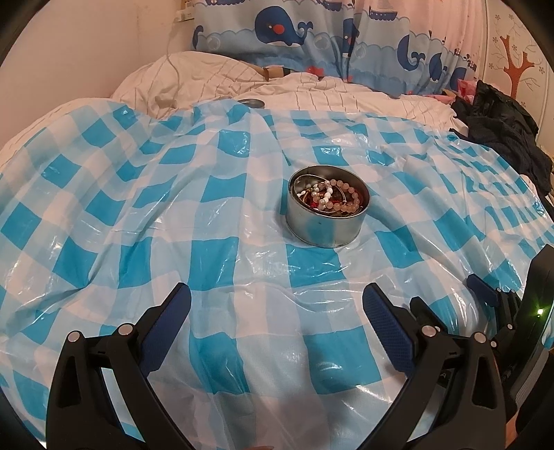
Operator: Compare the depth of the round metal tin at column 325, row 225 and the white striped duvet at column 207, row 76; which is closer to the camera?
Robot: round metal tin
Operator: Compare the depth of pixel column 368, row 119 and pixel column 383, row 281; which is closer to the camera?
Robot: pixel column 383, row 281
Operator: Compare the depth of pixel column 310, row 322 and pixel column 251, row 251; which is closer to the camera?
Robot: pixel column 310, row 322
